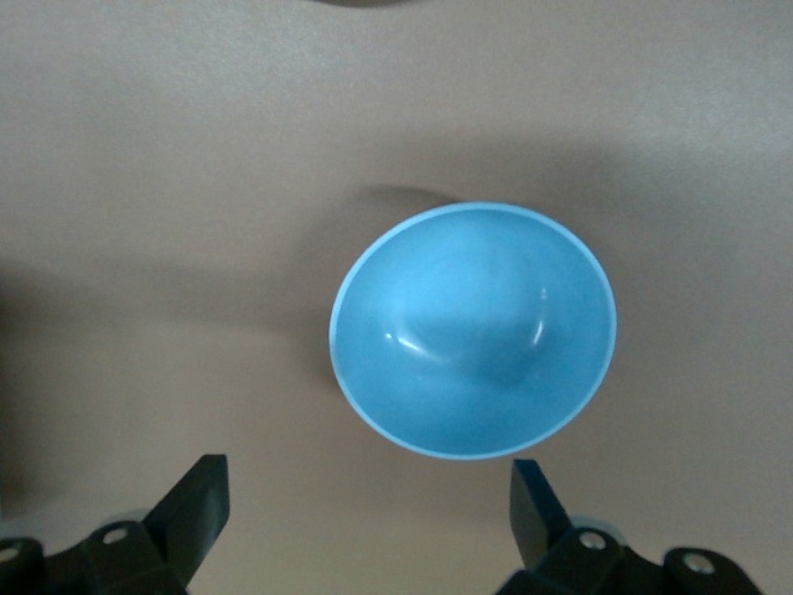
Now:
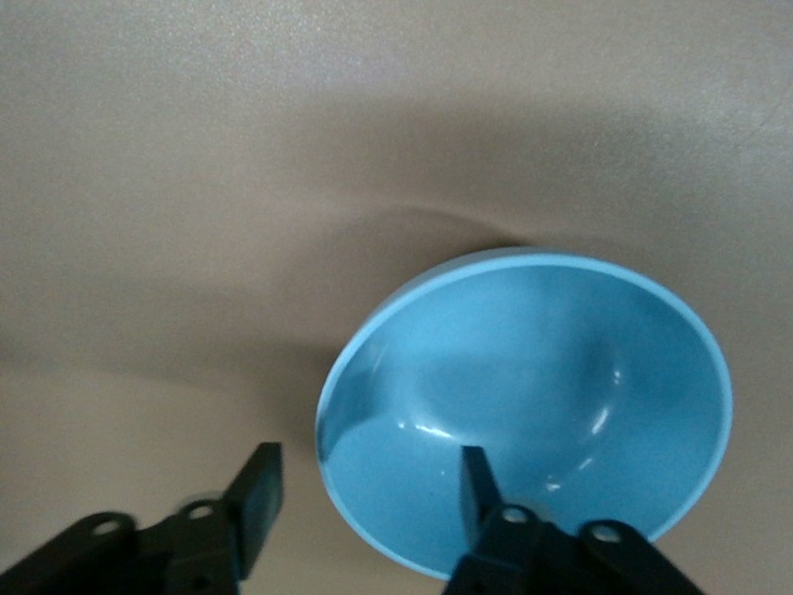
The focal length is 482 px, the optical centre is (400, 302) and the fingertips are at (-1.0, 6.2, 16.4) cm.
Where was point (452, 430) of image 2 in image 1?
[433, 352]
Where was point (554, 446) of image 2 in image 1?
[507, 357]
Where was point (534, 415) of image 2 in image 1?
[492, 337]
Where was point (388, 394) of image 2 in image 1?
[383, 325]
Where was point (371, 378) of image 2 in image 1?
[368, 313]
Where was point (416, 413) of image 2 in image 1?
[404, 337]
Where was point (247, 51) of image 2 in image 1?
[274, 81]
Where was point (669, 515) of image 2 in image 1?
[581, 397]
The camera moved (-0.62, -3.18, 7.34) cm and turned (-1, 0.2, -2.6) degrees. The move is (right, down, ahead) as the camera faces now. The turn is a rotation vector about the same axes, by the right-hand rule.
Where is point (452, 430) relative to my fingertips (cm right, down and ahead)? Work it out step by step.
Same point in image 1: (433, 352)
Lens distortion: small
Corrected for the turn = (433, 352) rotated by (1, -0.2, 2.6) degrees = (429, 345)
Parallax in y = 345 − 430 = -85 px
Pixels from centre = 345 − 302 = 43 px
Depth = (focal length × move down − pixels from centre × move ahead) / parallax = (482 × (-3.18) − 43 × 7.34) / (-85) = (-1532.76 − 315.62) / (-85) = -1848.38 / (-85) = 21.7 cm
Right of the camera = (x − centre x) × depth / focal length = (452 − 400) × 21.7 / 482 = 2.3 cm
Down from the camera = (y − centre y) × depth / focal length = (430 − 302) × 21.7 / 482 = 5.8 cm
From the fingertips = (right, down, depth) − fingertips = (2.3, 5.8, 21.7) − (-1.0, 6.2, 16.4) = (3.3, -0.4, 5.3) cm
If I closed now, would that point be between the fingertips? no
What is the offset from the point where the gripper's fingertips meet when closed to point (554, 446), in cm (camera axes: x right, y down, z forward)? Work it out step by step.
Same point in image 1: (507, 357)
Lens distortion: small
Corrected for the turn = (507, 357) rotated by (1, -0.2, 2.6) degrees = (503, 353)
Parallax in y = 353 − 446 = -93 px
Pixels from centre = 353 − 302 = 51 px
Depth = (focal length × move down − pixels from centre × move ahead) / parallax = (482 × (-3.18) − 51 × 7.34) / (-93) = (-1532.76 − 374.34) / (-93) = -1907.1 / (-93) = 20.5 cm
Right of the camera = (x − centre x) × depth / focal length = (554 − 400) × 20.5 / 482 = 6.5 cm
Down from the camera = (y − centre y) × depth / focal length = (446 − 302) × 20.5 / 482 = 6.1 cm
From the fingertips = (right, down, depth) − fingertips = (6.5, 6.1, 20.5) − (-1.0, 6.2, 16.4) = (7.5, -0.1, 4.1) cm
If I closed now, would that point be between the fingertips? no
